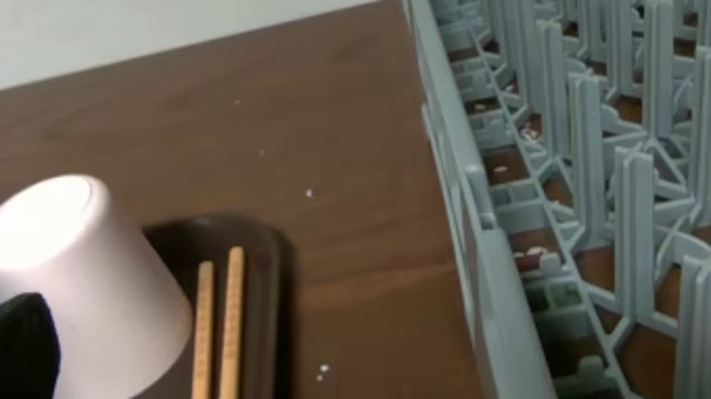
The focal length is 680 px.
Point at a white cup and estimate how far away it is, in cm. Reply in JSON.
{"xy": [63, 247], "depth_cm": 26.6}
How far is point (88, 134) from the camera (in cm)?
51.9
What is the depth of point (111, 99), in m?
0.560
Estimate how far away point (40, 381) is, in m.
0.091
